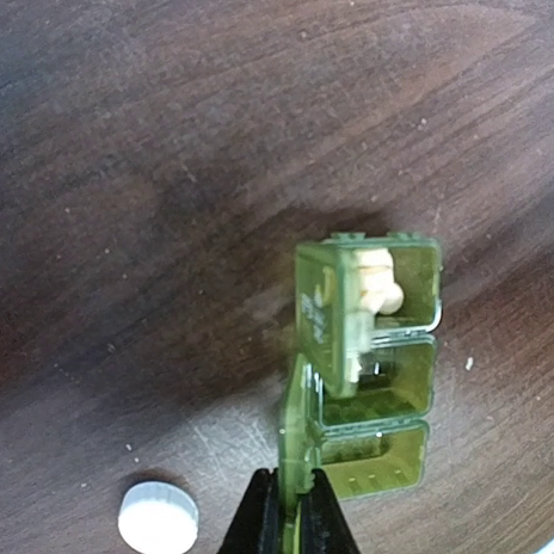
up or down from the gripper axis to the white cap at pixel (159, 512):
Down.
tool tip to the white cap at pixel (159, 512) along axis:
13 mm.
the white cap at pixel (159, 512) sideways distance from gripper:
Left: 46 mm.
